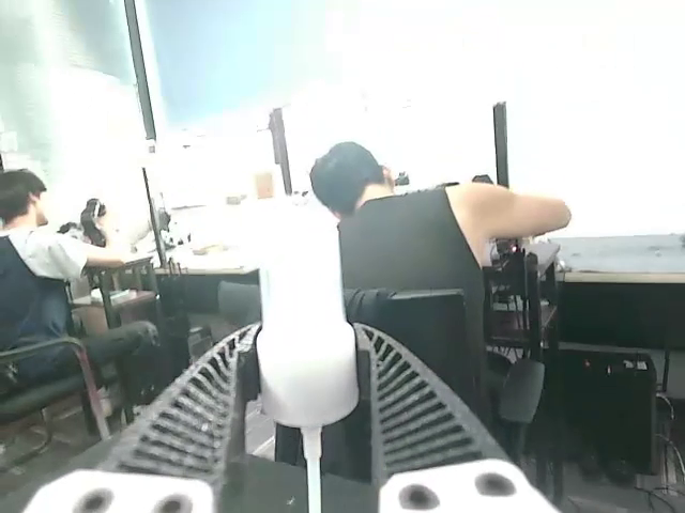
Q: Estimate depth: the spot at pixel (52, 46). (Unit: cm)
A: Roughly 281.2 centimetres.
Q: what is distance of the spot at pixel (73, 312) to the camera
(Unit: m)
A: Roughly 2.084 metres.
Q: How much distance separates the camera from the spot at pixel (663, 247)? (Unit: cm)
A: Roughly 159.0 centimetres.
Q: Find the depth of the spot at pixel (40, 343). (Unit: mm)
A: Roughly 1701 millimetres.
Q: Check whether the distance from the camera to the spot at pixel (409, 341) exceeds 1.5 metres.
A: No.
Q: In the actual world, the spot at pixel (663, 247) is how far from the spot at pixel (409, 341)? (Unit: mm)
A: Roughly 1300 millimetres.
